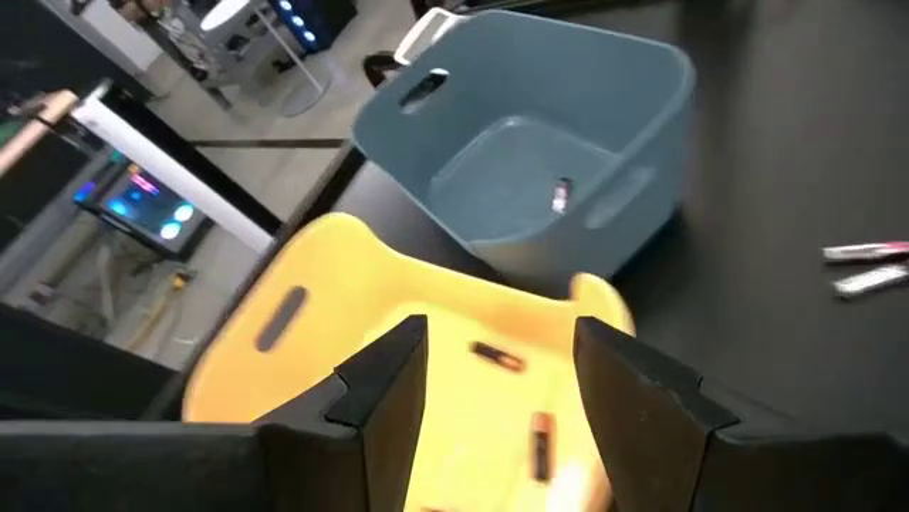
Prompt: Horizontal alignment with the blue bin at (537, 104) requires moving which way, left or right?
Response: right

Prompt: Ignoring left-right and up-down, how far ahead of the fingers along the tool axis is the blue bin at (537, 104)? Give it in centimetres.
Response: approximately 41.3 centimetres

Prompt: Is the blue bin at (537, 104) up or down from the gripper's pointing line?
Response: up

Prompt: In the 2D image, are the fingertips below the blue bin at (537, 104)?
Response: yes

